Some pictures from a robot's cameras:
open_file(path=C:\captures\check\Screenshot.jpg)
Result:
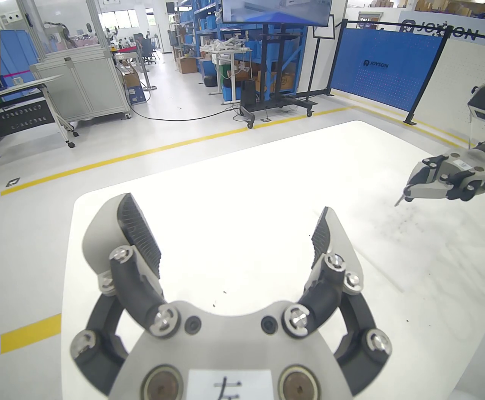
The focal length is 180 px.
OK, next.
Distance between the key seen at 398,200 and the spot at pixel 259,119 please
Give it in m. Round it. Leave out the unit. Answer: 2.41
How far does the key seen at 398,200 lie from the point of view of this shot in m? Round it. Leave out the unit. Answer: 0.39
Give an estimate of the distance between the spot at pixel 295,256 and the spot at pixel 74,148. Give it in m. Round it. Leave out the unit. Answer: 2.89
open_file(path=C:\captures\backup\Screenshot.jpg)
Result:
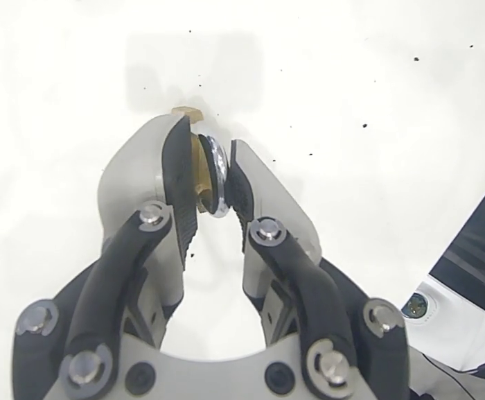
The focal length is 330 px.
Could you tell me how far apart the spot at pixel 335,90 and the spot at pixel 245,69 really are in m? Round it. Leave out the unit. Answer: 0.05
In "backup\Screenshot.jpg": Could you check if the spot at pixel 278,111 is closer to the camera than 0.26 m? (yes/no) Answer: Yes.
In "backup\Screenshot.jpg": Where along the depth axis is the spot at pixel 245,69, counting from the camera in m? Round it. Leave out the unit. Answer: 0.16
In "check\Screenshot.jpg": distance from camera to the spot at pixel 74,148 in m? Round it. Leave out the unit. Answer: 2.14
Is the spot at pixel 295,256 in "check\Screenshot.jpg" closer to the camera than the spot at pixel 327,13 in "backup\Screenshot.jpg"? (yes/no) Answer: No.
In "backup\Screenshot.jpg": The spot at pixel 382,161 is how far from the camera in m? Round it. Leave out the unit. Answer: 0.20
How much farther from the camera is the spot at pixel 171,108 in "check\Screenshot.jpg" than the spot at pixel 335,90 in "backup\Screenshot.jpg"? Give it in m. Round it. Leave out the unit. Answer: 2.87
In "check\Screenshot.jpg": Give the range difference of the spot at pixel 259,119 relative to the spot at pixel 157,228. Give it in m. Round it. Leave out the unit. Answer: 2.16
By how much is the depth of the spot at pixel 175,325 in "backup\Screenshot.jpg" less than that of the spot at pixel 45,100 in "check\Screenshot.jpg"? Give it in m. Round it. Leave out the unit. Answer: 1.76
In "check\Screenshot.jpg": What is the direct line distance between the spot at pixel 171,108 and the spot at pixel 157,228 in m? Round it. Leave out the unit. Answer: 3.29
